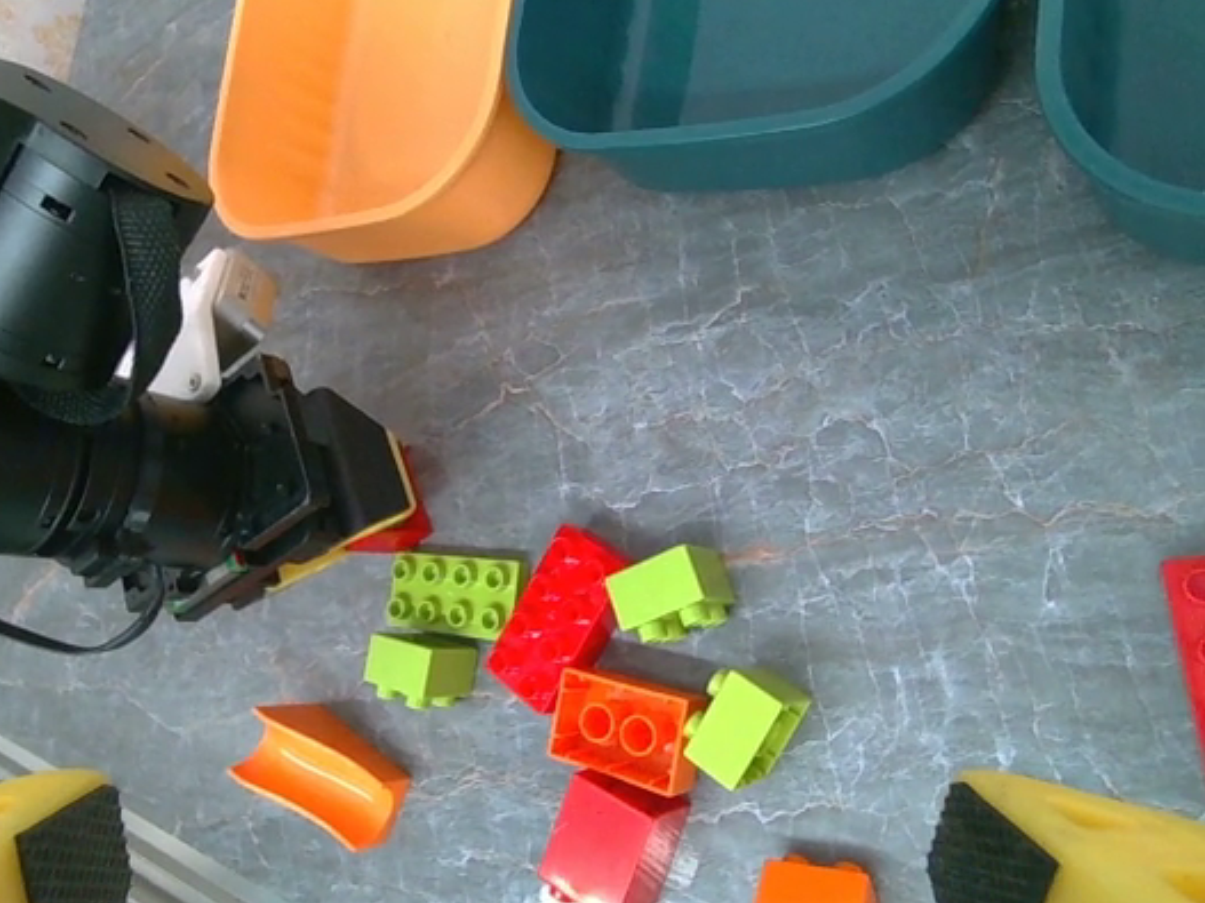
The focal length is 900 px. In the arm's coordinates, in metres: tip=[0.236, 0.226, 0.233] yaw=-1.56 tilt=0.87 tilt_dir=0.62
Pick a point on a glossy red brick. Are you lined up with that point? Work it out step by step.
Glossy red brick: pixel (1203, 586)
Going straight down, the gripper lands at: (933, 722)
Offset right in the picture ≈ 0.070 m
Offset up in the picture ≈ 0.036 m
Picture right, in the arm's axes = (cos(yaw), sin(yaw)) = (cos(-1.56), sin(-1.56)) = (0.011, -1.000)
Picture up, in the arm's axes = (-sin(yaw), cos(yaw)) = (1.000, 0.011)
Move = offset right × picture right + offset up × picture up = 0.070 × (0.011, -1.000) + 0.036 × (1.000, 0.011) = (0.037, -0.070) m
Target = tip + move = (0.236, 0.226) + (0.037, -0.070) = (0.273, 0.156) m
Length of the move = √(0.037² + (-0.070)²) = 0.079 m
Lined up (within 0.02 m)? 0.079 ≥ 0.02, so no
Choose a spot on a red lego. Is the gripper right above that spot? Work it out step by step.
Red lego: pixel (563, 620)
Going straight down, the gripper lands at: (933, 722)
Offset right in the picture ≈ -0.117 m
Offset up in the picture ≈ 0.034 m
Picture right, in the arm's axes = (cos(yaw), sin(yaw)) = (cos(-1.56), sin(-1.56)) = (0.011, -1.000)
Picture up, in the arm's axes = (-sin(yaw), cos(yaw)) = (1.000, 0.011)
Move = offset right × picture right + offset up × picture up = -0.117 × (0.011, -1.000) + 0.034 × (1.000, 0.011) = (0.033, 0.117) m
Target = tip + move = (0.236, 0.226) + (0.033, 0.117) = (0.269, 0.343) m
Length of the move = √(0.033² + 0.117²) = 0.122 m
Lined up (within 0.02 m)? 0.122 ≥ 0.02, so no
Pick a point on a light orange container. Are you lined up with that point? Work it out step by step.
Light orange container: pixel (373, 140)
Going straight down, the gripper lands at: (933, 722)
Offset right in the picture ≈ -0.229 m
Offset up in the picture ≈ 0.275 m
Picture right, in the arm's axes = (cos(yaw), sin(yaw)) = (cos(-1.56), sin(-1.56)) = (0.011, -1.000)
Picture up, in the arm's axes = (-sin(yaw), cos(yaw)) = (1.000, 0.011)
Move = offset right × picture right + offset up × picture up = -0.229 × (0.011, -1.000) + 0.275 × (1.000, 0.011) = (0.272, 0.232) m
Target = tip + move = (0.236, 0.226) + (0.272, 0.232) = (0.508, 0.458) m
Length of the move = √(0.272² + 0.232²) = 0.358 m
Lined up (within 0.02 m)? 0.358 ≥ 0.02, so no
